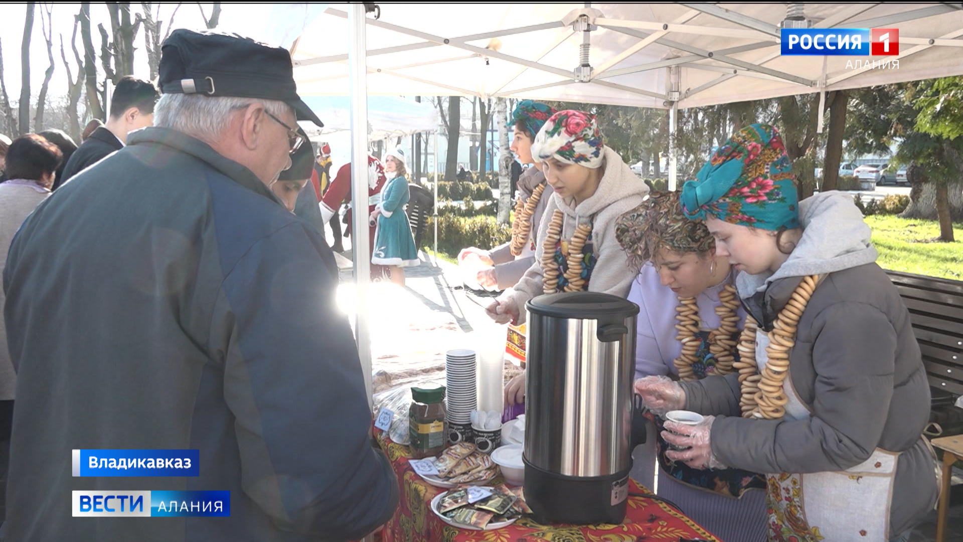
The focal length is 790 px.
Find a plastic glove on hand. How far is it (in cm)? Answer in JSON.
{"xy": [692, 443], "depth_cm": 162.6}
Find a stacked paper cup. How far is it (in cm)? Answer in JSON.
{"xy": [460, 394], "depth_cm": 188.6}
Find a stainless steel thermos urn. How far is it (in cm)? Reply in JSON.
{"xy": [579, 407], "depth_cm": 146.5}
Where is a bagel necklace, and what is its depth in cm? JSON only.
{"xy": [777, 356], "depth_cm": 160.7}
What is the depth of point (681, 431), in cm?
163.6
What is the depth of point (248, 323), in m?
1.153
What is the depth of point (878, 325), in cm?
148.4
